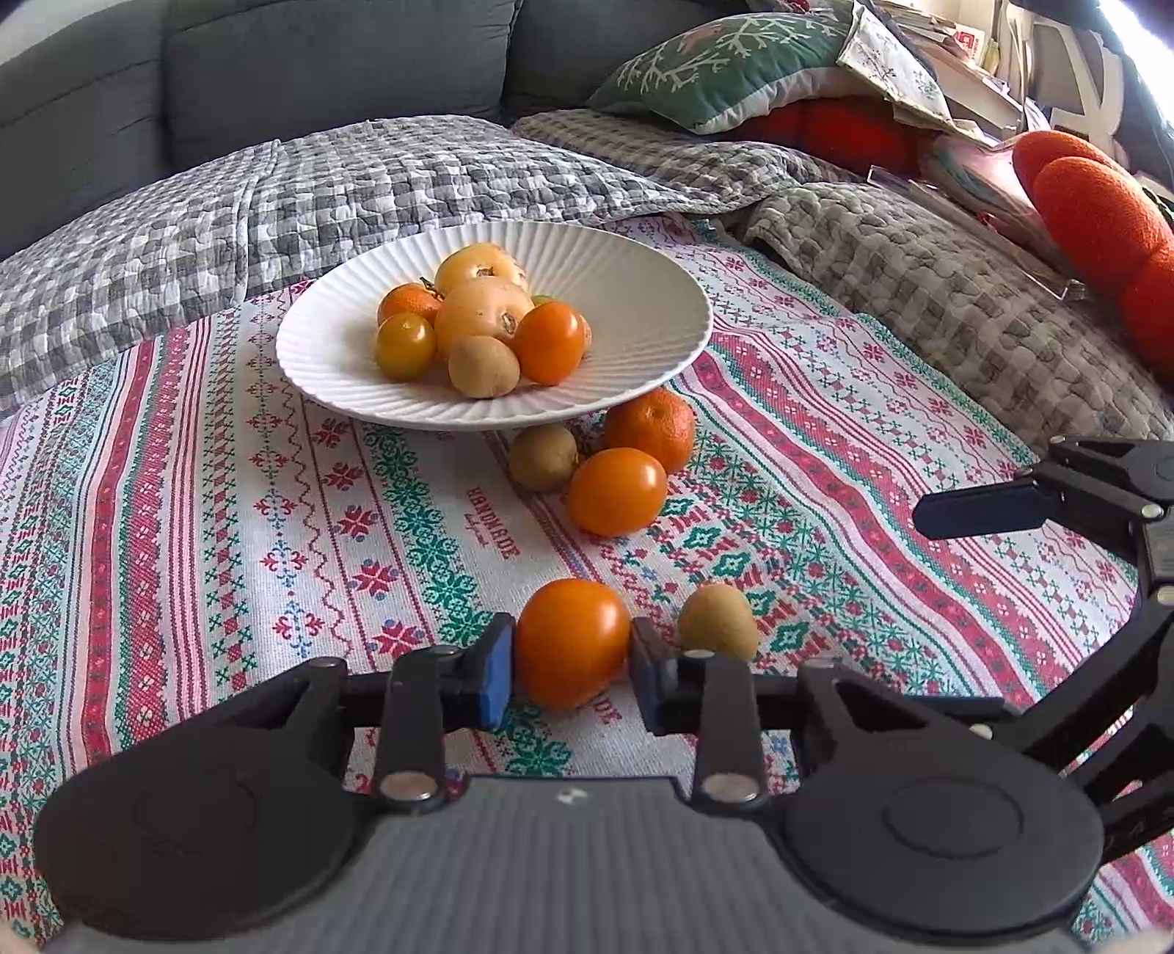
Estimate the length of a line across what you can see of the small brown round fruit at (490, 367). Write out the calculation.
Actual size ≈ 2.9 cm
Opposite edges: (447, 367), (518, 367)
Apparent size = 518 − 447 = 71 px
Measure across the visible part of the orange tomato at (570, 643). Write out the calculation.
Actual size ≈ 3.7 cm
Opposite edges: (561, 709), (579, 579)
Apparent size = √((579 − 561)² + (709 − 579)²) = 131 px
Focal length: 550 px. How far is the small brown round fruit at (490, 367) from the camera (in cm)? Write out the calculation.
Distance from the camera = focal length × actual size ÷ apparent size = 550 × 2.9 ÷ 71 = 22.5 cm
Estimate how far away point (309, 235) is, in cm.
33.4
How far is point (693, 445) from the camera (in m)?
0.242
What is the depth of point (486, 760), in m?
0.146
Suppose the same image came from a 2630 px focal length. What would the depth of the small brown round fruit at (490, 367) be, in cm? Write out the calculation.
Distance from the camera = focal length × actual size ÷ apparent size = 2630 × 2.9 ÷ 71 = 107.4 cm
